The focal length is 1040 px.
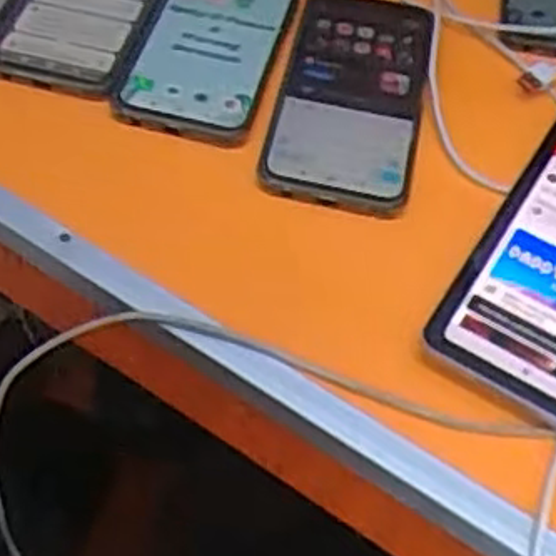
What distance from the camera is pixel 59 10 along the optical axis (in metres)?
0.608

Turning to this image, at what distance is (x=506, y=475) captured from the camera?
1.567ft

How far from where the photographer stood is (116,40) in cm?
59.9

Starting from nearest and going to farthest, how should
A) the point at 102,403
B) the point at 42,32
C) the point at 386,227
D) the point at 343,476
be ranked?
1. the point at 343,476
2. the point at 386,227
3. the point at 42,32
4. the point at 102,403

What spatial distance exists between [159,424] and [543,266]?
44.0 centimetres

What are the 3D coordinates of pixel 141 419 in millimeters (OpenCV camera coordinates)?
(-115, 118, 873)

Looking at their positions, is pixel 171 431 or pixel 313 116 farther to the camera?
pixel 171 431

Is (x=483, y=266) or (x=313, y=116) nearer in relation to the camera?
(x=483, y=266)

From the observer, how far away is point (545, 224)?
54.3 cm

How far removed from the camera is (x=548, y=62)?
0.631 meters

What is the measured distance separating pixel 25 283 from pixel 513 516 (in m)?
0.259

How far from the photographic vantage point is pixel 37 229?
0.515 meters

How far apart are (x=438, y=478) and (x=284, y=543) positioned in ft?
1.483

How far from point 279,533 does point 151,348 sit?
43.2 cm

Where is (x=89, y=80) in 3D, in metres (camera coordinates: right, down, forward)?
(-0.107, -0.112, 0.580)

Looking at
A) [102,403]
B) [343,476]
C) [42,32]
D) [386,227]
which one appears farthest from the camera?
[102,403]

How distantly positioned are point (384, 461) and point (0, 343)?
0.695 m

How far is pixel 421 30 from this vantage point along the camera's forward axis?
2.058 feet

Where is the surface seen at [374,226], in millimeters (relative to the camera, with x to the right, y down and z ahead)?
(50, -27, 541)

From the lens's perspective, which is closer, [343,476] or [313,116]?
[343,476]

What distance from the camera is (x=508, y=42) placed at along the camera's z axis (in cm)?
63.6

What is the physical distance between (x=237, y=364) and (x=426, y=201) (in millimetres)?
141

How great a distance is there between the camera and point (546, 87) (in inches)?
24.43
